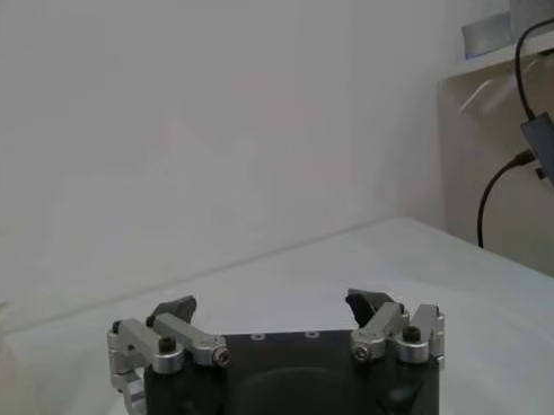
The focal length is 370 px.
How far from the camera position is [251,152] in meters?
0.60

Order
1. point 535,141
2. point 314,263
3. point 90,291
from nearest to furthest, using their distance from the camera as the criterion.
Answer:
point 535,141 → point 314,263 → point 90,291

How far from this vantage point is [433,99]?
610 mm

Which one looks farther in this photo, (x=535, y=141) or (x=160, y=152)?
(x=160, y=152)

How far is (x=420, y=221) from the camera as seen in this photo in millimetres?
651

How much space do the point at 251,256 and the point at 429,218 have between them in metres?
0.31

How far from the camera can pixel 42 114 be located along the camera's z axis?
555 mm

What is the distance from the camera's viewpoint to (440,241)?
50.0 centimetres

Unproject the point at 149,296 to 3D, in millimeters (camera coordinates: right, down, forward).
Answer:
(-211, 146, 598)

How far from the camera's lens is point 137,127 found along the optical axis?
57.6 cm

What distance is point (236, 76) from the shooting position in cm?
57.3

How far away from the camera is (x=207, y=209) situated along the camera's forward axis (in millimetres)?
613

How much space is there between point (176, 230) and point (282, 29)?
1.174 ft

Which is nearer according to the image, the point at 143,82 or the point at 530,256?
the point at 143,82

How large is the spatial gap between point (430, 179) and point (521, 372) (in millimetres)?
434

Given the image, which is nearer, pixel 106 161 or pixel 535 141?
pixel 535 141

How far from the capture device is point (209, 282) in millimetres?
588

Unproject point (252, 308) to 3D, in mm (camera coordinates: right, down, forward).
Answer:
(-31, 124, 453)

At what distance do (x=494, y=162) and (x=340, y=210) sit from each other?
265 mm

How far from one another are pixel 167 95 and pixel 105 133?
0.382 ft

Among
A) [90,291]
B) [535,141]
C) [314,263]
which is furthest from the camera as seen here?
[90,291]

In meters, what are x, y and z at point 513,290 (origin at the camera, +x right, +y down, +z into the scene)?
(0.214, 0.075, 0.348)

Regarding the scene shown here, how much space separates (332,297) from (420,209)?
302 millimetres
